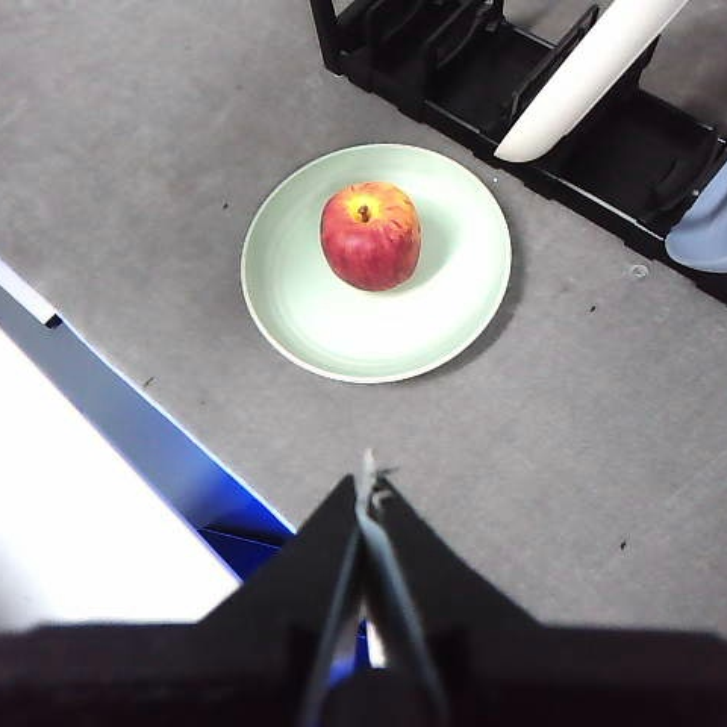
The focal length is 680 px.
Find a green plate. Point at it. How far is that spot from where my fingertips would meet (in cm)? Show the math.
Where the fingertips would meet: pixel (365, 493), depth ≈ 13.4 cm
Green plate: pixel (343, 332), depth ≈ 50.1 cm
Ahead = object depth - fingertip depth = 50.1 - 13.4 = 36.7 cm
Right of the fingertips ≈ -1.7 cm
Down from the fingertips ≈ -4.7 cm
Total distance = sqrt(ahead^2 + right^2 + down^2) = sqrt(36.7^2 + (-1.7)^2 + (-4.7)^2) = 37.0 cm
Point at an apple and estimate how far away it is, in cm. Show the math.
Location: (370, 220)
Edge pixels: (371, 182), (371, 290)
Size in pixels = 290 - 182 = 108 px
Actual size ≈ 7.4 cm
Depth = focal length * actual size / size in pixels = 680 * 7.4 / 108 = 46.6 cm
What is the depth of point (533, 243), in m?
0.519
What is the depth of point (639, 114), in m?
0.540
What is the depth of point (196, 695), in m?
0.053
